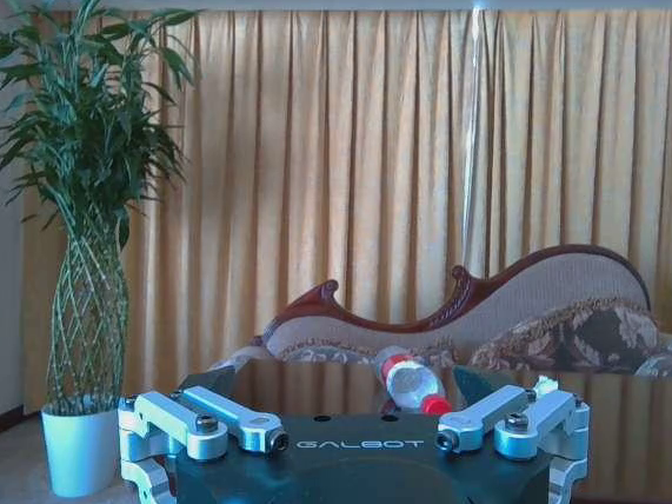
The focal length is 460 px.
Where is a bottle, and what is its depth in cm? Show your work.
Pixel: (416, 388)
Edges: (394, 402), (428, 368)
Size in the image = √((428 − 394)² + (402 − 368)²) = 48 px
Actual size ≈ 6.5 cm
Distance = focal length × actual size ÷ size in the image = 460 × 6.5 ÷ 48 = 62.3 cm
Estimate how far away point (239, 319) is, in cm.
263.1
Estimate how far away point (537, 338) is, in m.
1.729
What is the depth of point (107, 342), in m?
2.012
